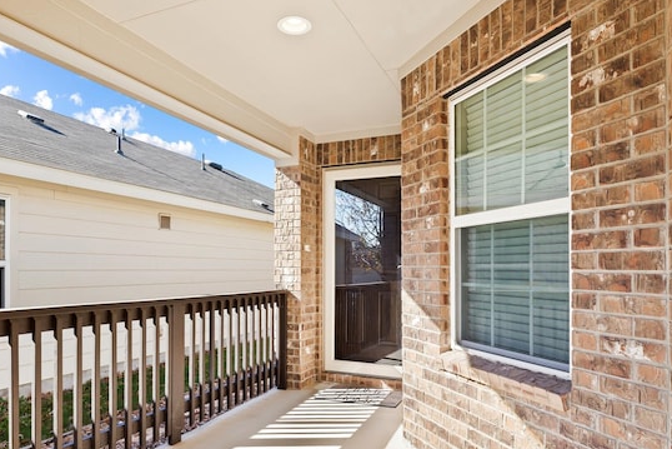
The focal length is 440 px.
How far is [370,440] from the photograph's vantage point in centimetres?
323

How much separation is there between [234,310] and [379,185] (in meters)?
2.02

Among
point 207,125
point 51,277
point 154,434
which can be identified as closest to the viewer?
point 154,434

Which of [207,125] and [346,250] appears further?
[346,250]

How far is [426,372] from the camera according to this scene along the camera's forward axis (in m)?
2.91

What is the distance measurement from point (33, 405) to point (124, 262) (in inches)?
138

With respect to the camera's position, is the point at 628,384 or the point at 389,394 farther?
the point at 389,394

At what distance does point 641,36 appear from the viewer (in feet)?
5.74

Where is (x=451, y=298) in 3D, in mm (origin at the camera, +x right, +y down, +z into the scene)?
(749, 481, 2851)

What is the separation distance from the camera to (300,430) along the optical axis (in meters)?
3.42

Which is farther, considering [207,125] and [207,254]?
[207,254]

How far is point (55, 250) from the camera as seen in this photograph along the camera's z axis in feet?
15.7

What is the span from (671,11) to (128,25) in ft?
8.92

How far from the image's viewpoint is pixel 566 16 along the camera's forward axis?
2.07 meters

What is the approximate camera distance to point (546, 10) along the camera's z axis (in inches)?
85.6

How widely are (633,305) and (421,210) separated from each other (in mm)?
1497

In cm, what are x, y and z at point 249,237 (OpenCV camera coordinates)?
(-164, 24, 820)

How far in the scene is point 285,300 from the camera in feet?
15.3

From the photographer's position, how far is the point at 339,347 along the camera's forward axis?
4890 mm

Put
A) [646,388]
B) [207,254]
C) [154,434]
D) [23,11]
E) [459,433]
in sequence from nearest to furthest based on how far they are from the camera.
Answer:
[646,388] < [23,11] < [459,433] < [154,434] < [207,254]

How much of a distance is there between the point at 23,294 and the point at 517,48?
4.97 metres

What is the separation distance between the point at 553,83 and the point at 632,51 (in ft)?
1.60

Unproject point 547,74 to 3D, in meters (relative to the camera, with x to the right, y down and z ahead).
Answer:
(1.08, -0.77, 2.29)
